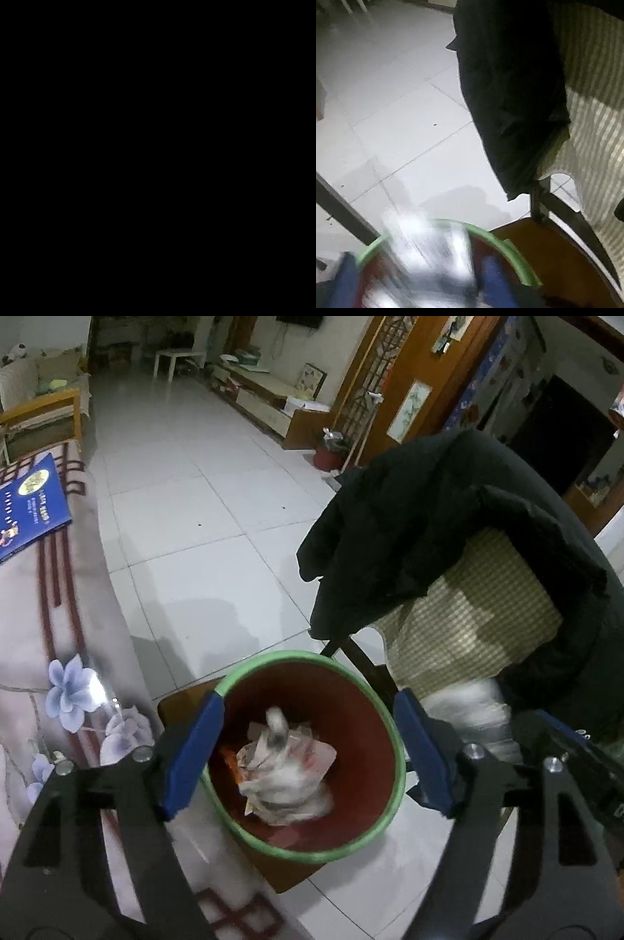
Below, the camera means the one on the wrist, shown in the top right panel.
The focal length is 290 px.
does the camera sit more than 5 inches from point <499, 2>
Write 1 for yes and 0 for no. 1
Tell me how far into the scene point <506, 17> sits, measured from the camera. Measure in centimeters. 25.5 centimeters
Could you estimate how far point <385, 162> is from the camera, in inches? 57.8 inches
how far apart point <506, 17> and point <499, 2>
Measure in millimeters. 20 millimeters
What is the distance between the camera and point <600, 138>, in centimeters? 34.5 centimeters
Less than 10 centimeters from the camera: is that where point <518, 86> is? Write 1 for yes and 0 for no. 0
